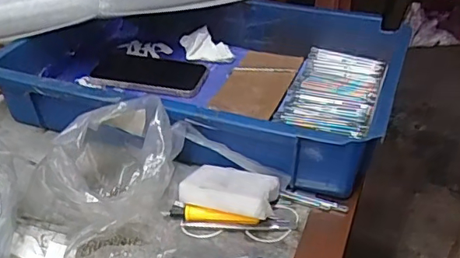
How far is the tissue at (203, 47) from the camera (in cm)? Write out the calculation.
Edges: (181, 46), (228, 46)
Physical size: about 6.5 cm
Size in the image = 228 - 181 = 47 px
Focal length: about 510 px
Distance = focal length * physical size / size in the image = 510 * 6.5 / 47 = 70.5 cm
